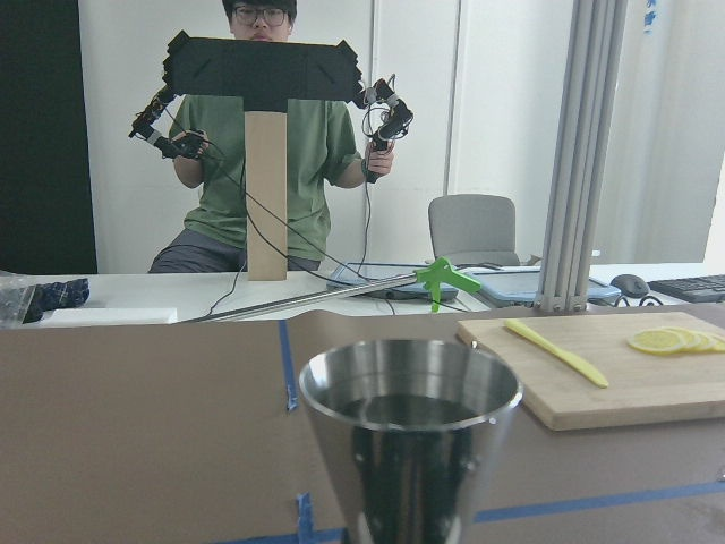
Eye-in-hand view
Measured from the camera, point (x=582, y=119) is 68 centimeters away.
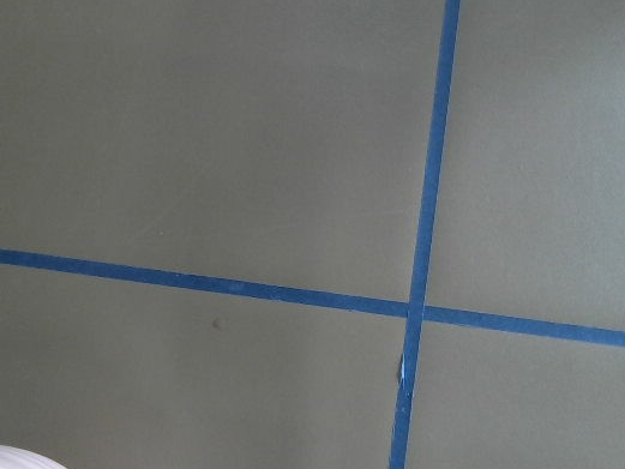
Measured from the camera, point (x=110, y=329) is 38 centimeters away.
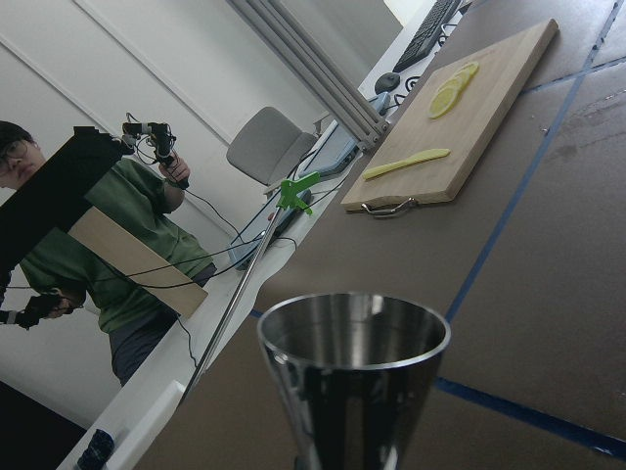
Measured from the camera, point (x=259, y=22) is 73 centimeters away.
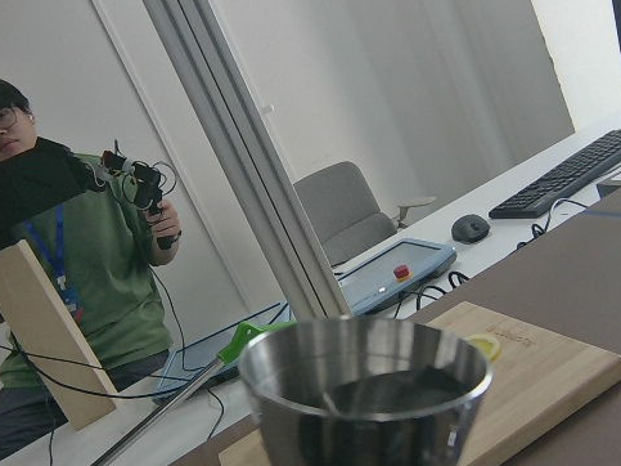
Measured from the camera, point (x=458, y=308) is 69 centimeters away.
